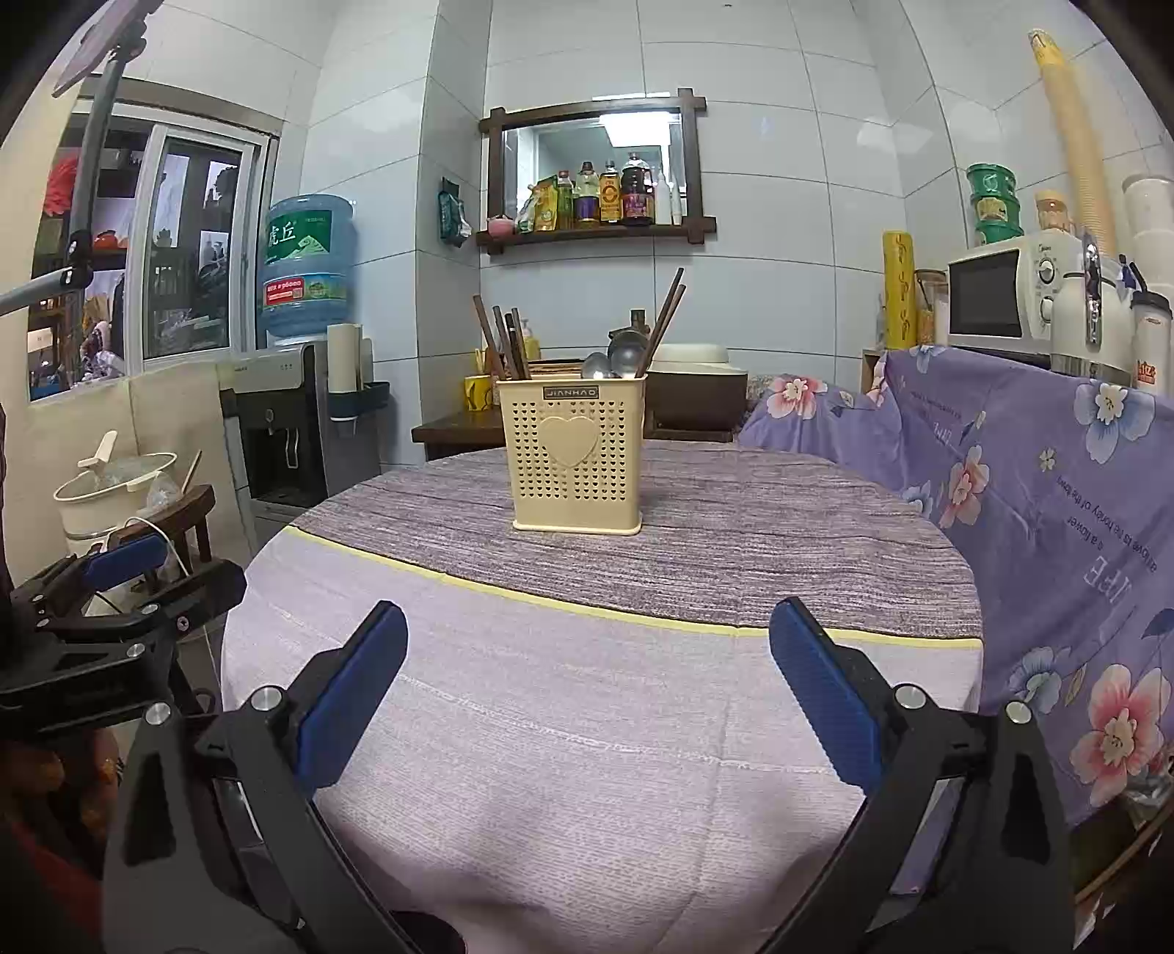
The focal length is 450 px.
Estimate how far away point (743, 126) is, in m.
1.103
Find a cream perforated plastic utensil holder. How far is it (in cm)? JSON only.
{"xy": [572, 435], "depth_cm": 42.8}
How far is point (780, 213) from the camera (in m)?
1.177
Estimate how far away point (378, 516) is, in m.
0.509
